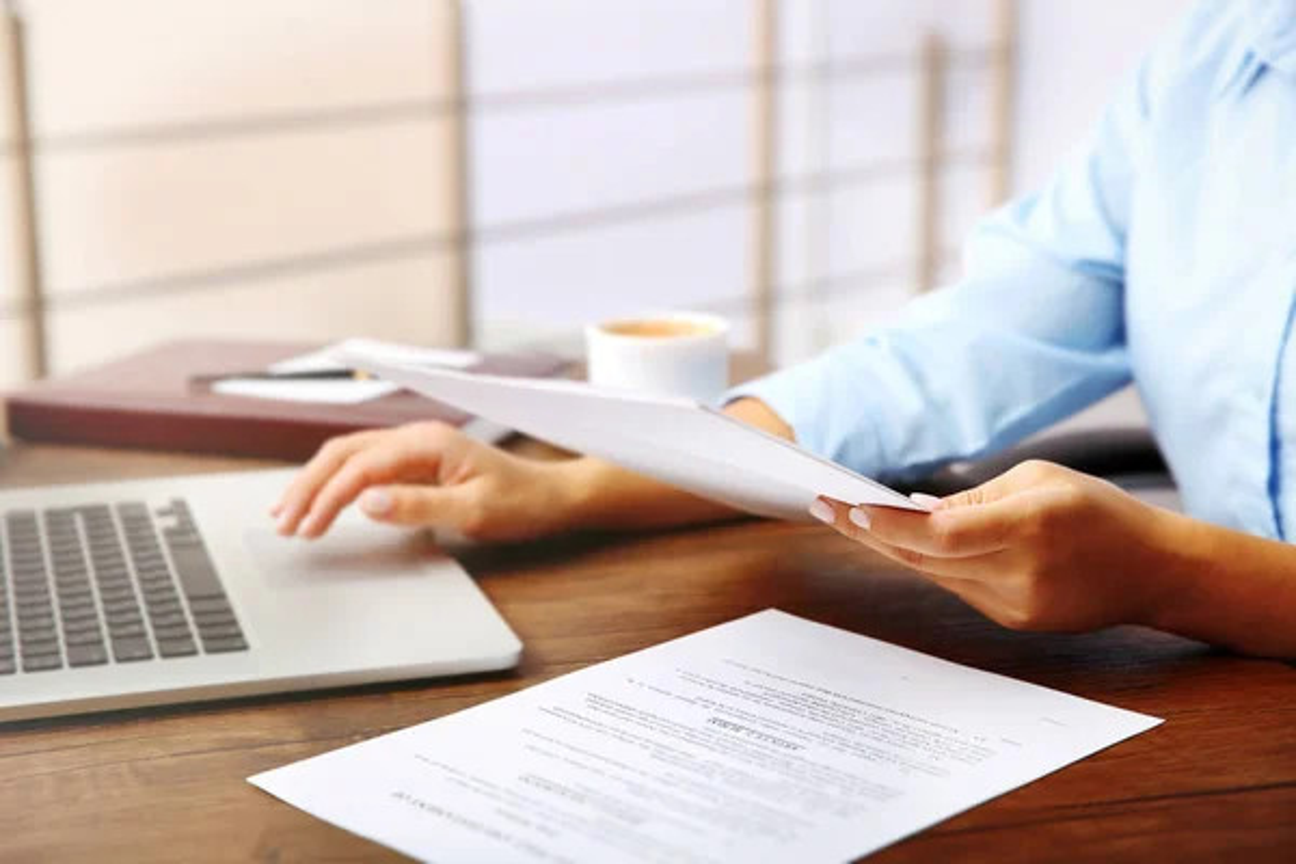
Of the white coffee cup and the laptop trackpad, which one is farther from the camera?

white coffee cup

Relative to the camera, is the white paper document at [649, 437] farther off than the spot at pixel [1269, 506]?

no

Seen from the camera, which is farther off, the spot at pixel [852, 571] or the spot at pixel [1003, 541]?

spot at pixel [852, 571]

